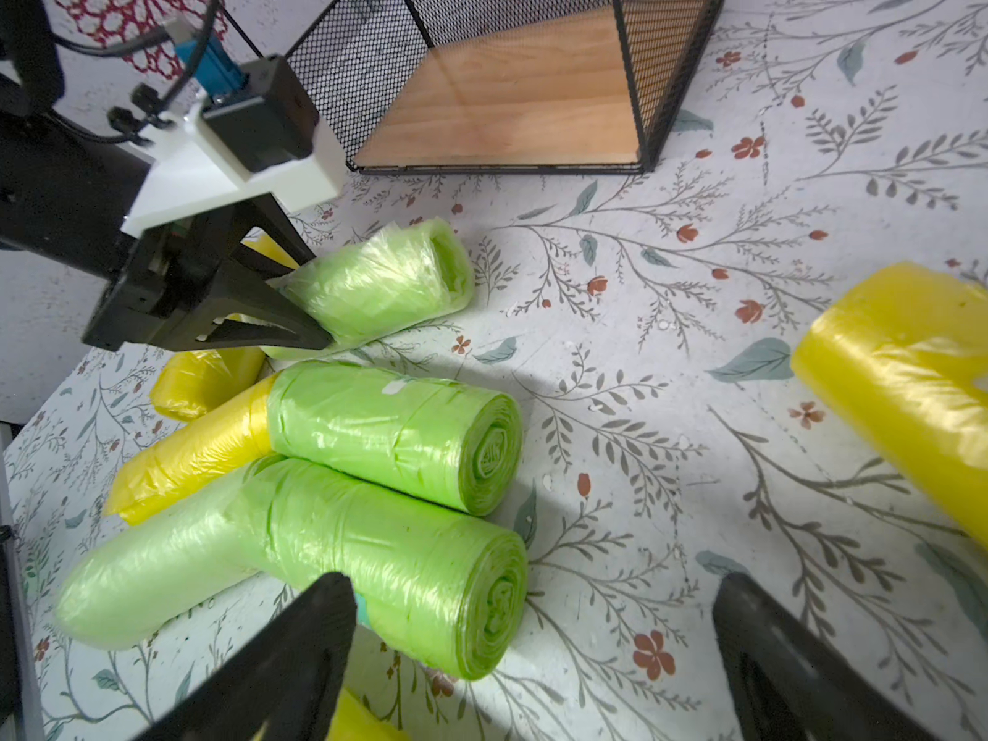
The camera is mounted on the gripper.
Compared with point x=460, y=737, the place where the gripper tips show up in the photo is higher.
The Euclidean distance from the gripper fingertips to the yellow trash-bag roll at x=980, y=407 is 12 cm.
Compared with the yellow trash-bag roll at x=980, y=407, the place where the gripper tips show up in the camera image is lower.
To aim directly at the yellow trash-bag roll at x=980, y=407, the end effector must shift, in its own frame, up.
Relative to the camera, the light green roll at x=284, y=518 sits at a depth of 18 cm.
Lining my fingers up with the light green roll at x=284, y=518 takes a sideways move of 11 cm to the left.
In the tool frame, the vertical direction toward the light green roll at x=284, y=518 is down.
